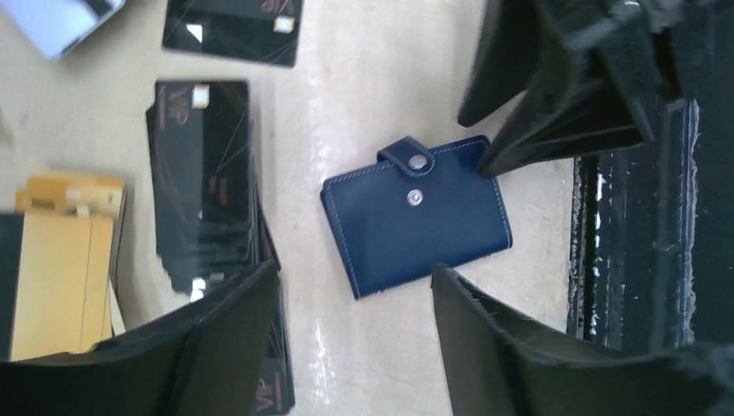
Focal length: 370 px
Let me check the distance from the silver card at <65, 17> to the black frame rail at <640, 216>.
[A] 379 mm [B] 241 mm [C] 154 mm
[A]
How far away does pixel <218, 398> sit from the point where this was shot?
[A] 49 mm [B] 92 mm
[B]
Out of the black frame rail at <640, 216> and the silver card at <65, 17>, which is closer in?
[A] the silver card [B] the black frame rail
[A]
